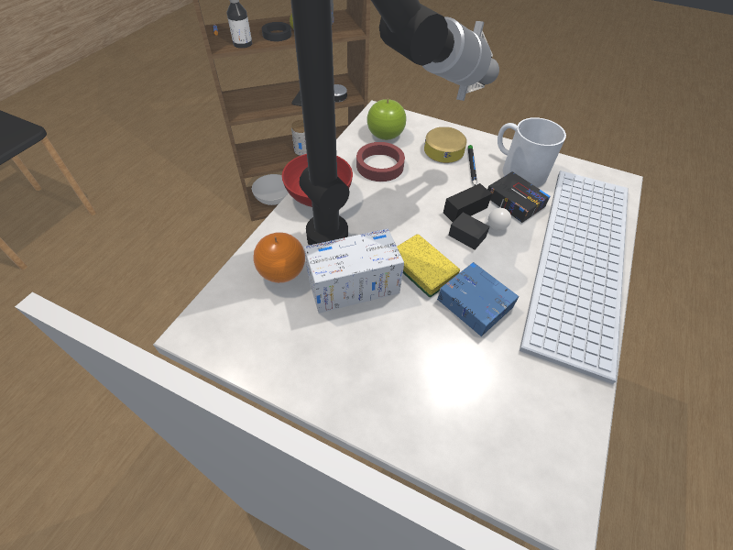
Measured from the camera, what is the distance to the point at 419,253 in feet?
2.311

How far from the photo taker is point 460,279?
0.664 meters

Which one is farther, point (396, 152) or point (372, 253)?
point (396, 152)

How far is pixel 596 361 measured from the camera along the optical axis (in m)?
0.599

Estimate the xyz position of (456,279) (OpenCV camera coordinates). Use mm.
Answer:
(140, 6, 663)

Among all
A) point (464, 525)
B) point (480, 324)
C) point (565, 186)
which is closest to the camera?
point (464, 525)

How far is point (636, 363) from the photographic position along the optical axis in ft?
5.458

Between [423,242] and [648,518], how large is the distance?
4.218 ft

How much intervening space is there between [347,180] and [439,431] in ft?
1.552

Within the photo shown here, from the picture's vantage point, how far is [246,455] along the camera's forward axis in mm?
453

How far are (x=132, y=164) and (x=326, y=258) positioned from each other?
216.7 centimetres

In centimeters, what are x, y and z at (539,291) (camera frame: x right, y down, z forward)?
(27.2, 2.5, 67.6)

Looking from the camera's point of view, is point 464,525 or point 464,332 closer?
point 464,525

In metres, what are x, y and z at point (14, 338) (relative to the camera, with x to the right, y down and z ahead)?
(-1.369, 0.247, 1.667)

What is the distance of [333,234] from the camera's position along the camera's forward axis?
71.1 centimetres

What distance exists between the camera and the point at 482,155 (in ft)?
2.980

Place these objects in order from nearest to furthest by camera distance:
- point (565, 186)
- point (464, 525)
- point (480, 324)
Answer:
1. point (464, 525)
2. point (480, 324)
3. point (565, 186)

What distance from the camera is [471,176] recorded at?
856mm

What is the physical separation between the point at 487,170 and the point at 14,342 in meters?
1.850

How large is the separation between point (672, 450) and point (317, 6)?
5.692 feet

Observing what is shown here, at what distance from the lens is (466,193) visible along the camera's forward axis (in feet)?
2.555

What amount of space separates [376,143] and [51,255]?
178.1cm

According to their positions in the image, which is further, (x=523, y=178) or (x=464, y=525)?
(x=523, y=178)
